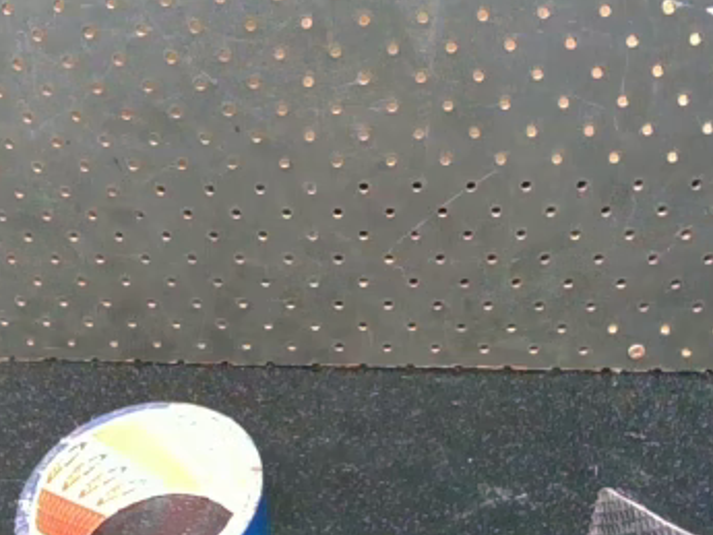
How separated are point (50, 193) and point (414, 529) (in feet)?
0.806

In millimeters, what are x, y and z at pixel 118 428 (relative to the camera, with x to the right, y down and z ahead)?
(-93, 63, 253)

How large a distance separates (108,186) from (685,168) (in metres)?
0.280

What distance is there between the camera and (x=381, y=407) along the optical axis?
0.351 metres

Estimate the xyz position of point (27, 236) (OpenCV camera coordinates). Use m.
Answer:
(-0.180, -0.017, 0.353)

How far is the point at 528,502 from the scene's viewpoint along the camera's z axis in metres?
0.297

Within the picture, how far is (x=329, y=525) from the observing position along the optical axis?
283 mm

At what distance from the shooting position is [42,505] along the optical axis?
214 mm

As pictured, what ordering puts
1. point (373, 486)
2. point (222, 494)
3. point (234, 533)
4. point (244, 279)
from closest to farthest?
point (234, 533) < point (222, 494) < point (373, 486) < point (244, 279)

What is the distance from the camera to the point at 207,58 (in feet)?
1.039

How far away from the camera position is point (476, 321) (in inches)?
14.55

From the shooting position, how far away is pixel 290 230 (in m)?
0.350

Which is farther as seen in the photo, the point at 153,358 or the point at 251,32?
the point at 153,358

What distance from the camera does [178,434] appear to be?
26.1 centimetres

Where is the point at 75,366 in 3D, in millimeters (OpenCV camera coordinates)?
(-165, 58, 379)

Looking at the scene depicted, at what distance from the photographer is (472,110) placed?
326 millimetres

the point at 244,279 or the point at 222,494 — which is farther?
the point at 244,279

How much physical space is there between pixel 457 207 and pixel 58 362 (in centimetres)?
24.3

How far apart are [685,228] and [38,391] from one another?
1.135 feet

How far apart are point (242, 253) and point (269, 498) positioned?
12.8 centimetres

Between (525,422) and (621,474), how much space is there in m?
0.048

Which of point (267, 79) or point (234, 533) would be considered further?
point (267, 79)

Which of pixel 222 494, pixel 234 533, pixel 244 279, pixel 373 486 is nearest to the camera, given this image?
pixel 234 533
